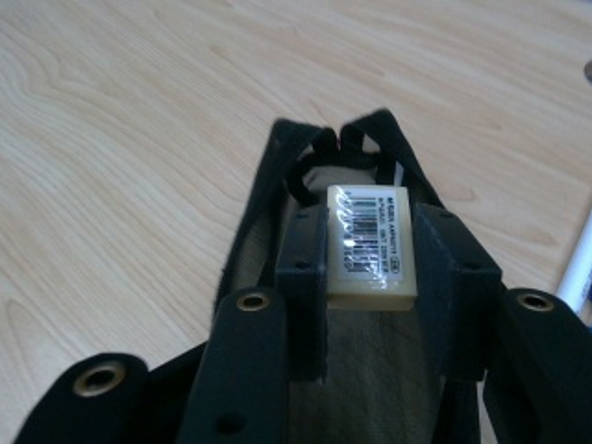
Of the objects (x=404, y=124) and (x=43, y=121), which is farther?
(x=43, y=121)

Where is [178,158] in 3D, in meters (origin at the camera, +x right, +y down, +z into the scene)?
(-0.080, -0.044, 0.283)

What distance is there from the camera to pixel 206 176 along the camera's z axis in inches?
10.64

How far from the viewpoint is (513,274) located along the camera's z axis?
0.205 m

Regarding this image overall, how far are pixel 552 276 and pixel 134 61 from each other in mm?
354

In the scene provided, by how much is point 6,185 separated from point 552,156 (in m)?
0.363

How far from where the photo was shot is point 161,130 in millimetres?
301

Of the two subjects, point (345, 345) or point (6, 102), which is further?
point (6, 102)

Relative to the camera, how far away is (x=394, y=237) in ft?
0.344

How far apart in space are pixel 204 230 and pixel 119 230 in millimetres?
53

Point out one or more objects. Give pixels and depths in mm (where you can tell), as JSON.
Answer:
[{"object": "small cream eraser", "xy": [369, 245], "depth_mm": 103}, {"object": "pouch", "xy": [337, 167]}, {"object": "white pen", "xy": [591, 241], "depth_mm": 197}]

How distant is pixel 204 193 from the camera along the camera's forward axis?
0.262m

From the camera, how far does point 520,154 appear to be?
0.248 meters

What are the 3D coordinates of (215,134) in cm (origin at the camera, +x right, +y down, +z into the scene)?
(-5.7, -6.3, 29.2)

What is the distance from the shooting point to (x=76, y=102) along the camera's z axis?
13.06 inches

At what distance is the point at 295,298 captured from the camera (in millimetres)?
77

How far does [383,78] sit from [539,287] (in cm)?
18.9

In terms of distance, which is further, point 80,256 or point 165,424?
point 80,256
